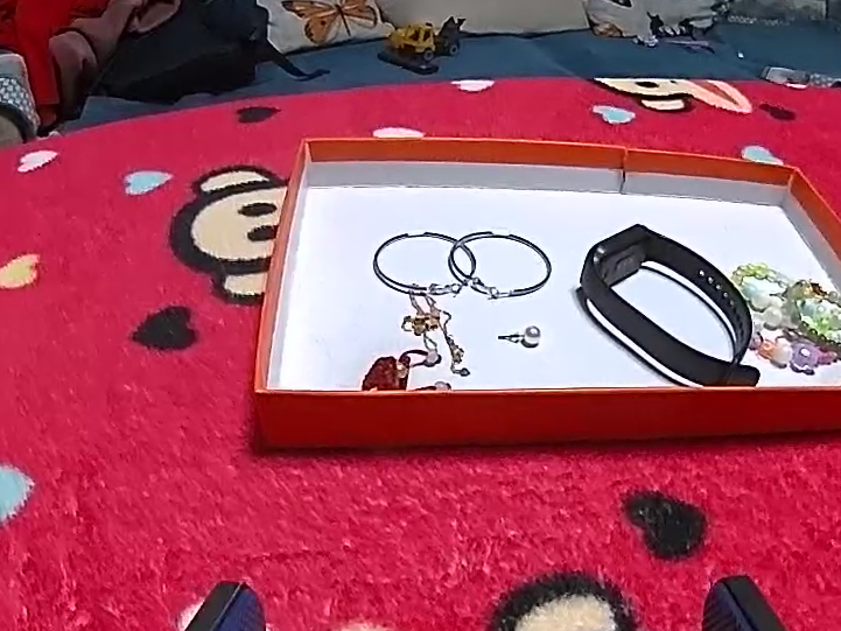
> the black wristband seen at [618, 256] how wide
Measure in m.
~0.10 metres
